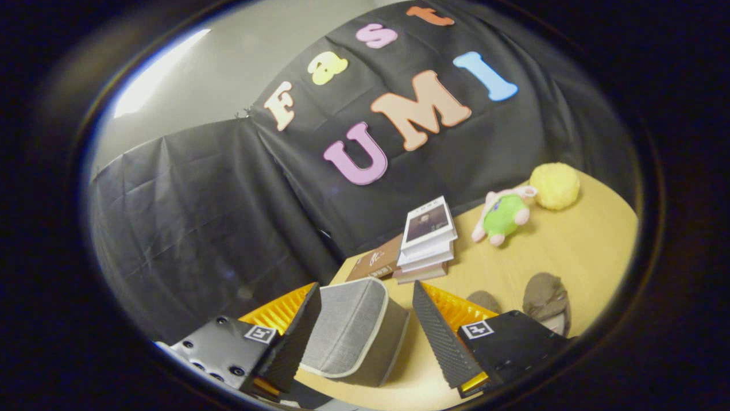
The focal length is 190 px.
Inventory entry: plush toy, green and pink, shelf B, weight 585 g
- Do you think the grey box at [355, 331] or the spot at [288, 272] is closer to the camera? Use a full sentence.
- Looking at the grey box at [355, 331] and the spot at [288, 272], the camera sits closer to the grey box at [355, 331].
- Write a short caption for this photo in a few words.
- Gripper facing a table of assorted items
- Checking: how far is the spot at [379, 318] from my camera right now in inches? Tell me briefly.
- The scene depth at the spot at [379, 318] is 11.1 inches.
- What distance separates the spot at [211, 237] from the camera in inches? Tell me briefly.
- The spot at [211, 237] sits 24.9 inches from the camera.
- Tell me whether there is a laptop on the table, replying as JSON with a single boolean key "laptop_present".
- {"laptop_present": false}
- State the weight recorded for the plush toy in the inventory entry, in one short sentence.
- The recorded weight of the plush toy is 585 g.
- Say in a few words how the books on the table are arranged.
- Stacked in a pile
